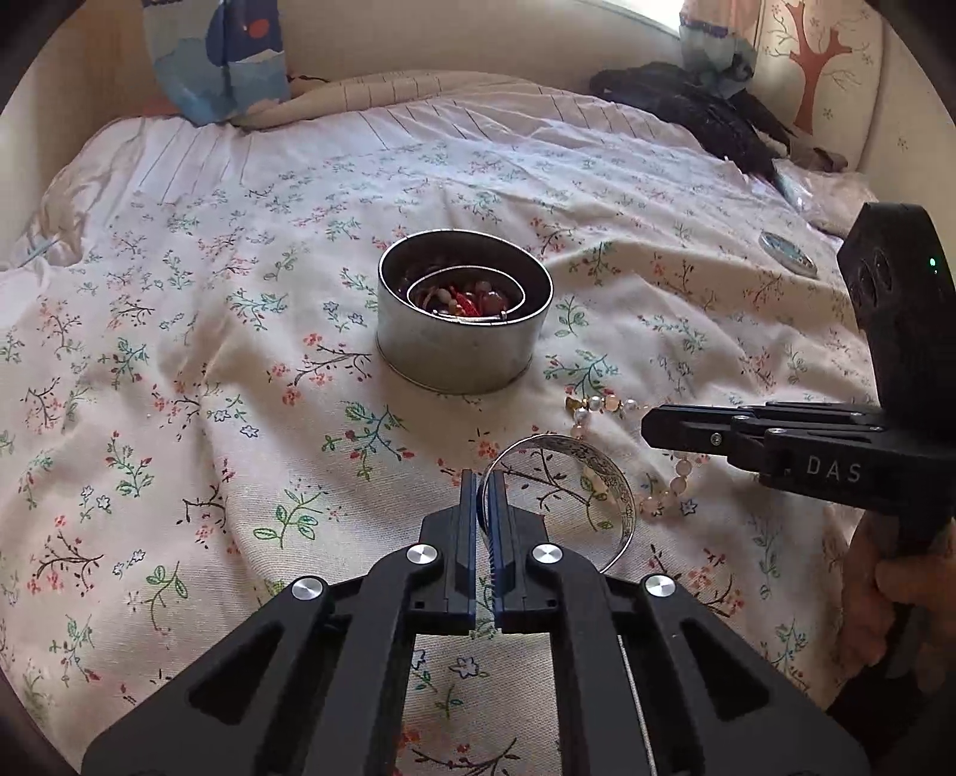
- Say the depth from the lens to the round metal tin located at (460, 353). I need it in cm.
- The camera is 17.8 centimetres from the round metal tin located at (460, 353).
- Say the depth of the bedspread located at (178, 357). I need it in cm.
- The camera is 19.8 centimetres from the bedspread located at (178, 357).
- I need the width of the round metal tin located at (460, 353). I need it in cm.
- I'd put it at 8.6 centimetres.
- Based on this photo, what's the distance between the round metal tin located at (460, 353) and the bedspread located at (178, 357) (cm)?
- Estimated: 20.4 centimetres.
